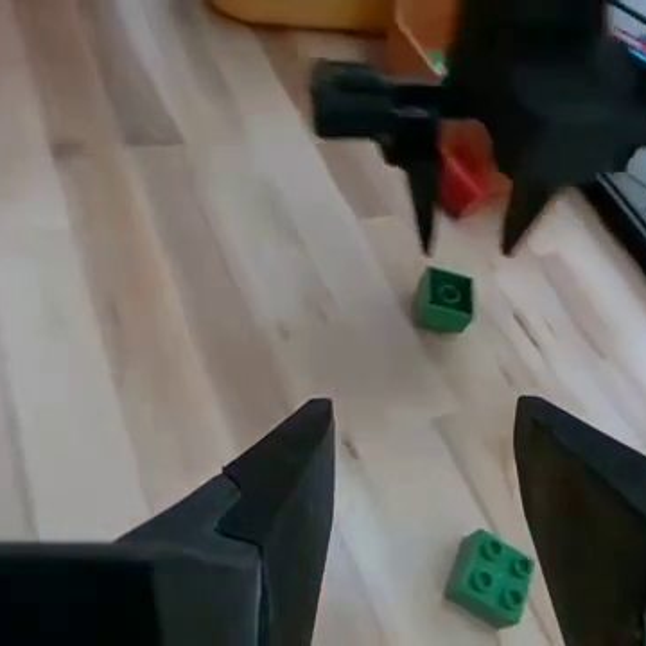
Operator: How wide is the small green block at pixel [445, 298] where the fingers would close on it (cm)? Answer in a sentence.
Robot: The real width of the small green block at pixel [445, 298] is roughly 3.7 centimeters.
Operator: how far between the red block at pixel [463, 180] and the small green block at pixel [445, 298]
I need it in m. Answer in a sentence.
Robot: The straight-line distance between the red block at pixel [463, 180] and the small green block at pixel [445, 298] is 0.106 meters.
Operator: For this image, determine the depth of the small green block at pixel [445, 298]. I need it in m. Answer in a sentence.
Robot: The small green block at pixel [445, 298] has a depth from the camera of 0.367 meters.
